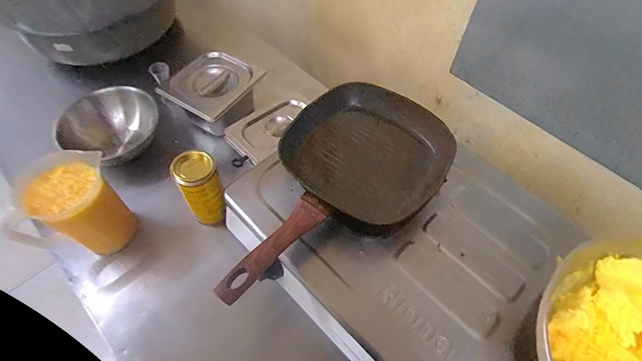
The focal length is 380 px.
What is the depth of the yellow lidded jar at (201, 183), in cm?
67.1
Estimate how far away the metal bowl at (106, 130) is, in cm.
81.5
